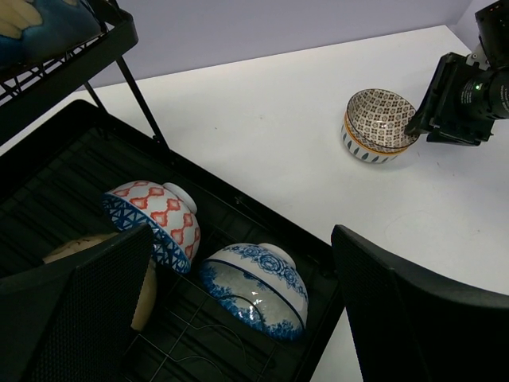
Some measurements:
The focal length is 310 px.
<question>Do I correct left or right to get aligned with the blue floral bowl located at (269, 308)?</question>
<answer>Right.</answer>
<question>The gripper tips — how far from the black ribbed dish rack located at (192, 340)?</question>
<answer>0.255 meters.</answer>
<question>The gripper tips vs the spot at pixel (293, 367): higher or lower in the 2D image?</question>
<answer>Higher.</answer>
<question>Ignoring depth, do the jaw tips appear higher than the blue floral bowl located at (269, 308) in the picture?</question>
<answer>Yes.</answer>
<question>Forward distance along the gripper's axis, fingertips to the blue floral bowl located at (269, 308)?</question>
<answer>0.036 meters.</answer>
